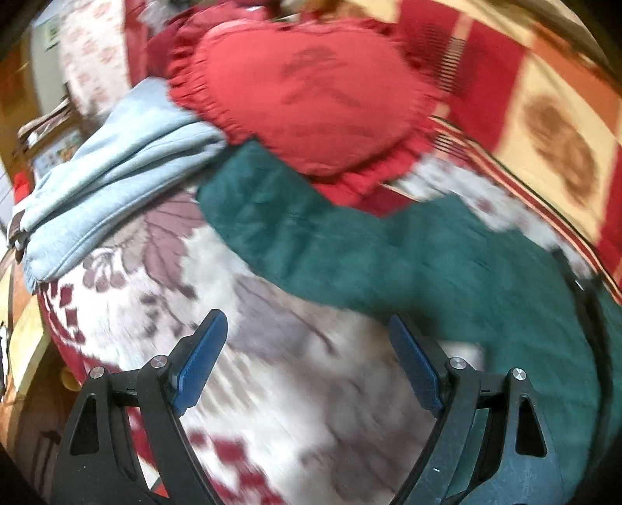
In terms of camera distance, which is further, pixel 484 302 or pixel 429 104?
pixel 429 104

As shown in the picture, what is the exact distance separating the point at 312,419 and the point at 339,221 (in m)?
0.229

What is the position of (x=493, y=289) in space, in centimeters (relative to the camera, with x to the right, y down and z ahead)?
(17.6, 3.3, 17.6)

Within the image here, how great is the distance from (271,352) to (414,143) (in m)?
0.363

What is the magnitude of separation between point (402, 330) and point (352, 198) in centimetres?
28.0

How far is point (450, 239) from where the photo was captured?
20.5cm

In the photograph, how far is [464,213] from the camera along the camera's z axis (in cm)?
21.5

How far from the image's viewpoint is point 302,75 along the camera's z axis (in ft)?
0.862

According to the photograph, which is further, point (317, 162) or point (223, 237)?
point (317, 162)

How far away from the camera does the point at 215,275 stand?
0.253 m

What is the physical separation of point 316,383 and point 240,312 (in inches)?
4.38

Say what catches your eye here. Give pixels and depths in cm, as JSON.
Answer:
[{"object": "floral bedspread", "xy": [272, 389], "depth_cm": 18.0}, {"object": "red heart-shaped pillow", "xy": [311, 93], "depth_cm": 26.9}]

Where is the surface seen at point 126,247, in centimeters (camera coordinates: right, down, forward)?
(-19.7, -0.8, 20.6)

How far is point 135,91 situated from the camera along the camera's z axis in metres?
0.254

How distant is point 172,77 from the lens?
0.262 m

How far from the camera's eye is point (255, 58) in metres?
0.250

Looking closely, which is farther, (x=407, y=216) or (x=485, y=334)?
(x=407, y=216)

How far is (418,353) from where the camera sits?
0.261 feet
